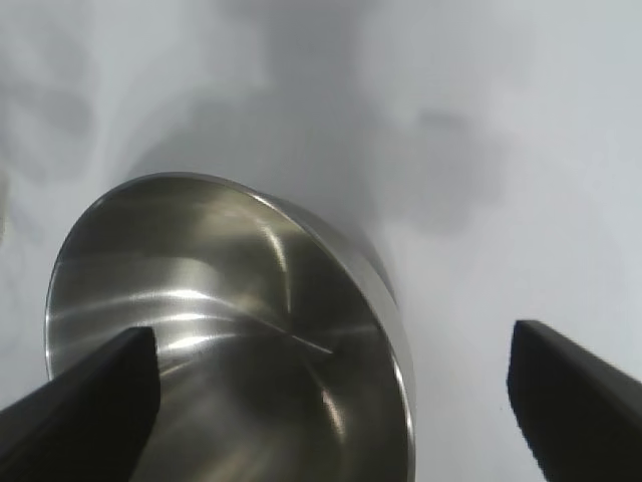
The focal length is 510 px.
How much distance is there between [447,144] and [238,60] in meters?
0.133

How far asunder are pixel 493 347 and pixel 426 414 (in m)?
0.050

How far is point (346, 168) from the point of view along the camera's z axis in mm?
279

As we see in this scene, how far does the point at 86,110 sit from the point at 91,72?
0.083 ft

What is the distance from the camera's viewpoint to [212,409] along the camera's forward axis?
0.978 feet

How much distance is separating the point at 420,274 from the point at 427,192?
4.3 centimetres

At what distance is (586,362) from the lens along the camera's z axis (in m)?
0.097

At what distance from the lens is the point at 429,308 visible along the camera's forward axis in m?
0.266

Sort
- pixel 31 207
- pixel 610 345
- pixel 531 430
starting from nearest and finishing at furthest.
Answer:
1. pixel 531 430
2. pixel 610 345
3. pixel 31 207

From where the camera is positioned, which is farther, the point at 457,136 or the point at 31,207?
the point at 31,207

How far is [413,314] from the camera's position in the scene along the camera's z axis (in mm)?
269

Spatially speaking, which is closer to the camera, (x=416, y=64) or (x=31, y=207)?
(x=416, y=64)

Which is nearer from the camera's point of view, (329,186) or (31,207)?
(329,186)

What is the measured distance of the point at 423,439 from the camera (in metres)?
0.271

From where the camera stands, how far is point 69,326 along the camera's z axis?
0.258 m

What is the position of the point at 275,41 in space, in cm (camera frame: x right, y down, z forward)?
(-2.8, -10.6, 29.2)

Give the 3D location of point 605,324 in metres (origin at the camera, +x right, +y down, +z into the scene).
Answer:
(0.127, 0.043, 0.235)

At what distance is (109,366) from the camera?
0.321 ft

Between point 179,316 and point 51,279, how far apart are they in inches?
3.08

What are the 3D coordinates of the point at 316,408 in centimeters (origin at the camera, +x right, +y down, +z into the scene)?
(-0.4, 9.8, 28.4)

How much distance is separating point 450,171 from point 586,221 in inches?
2.56

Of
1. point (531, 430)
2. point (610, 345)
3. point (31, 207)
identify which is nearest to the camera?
point (531, 430)

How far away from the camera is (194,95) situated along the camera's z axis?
315 millimetres
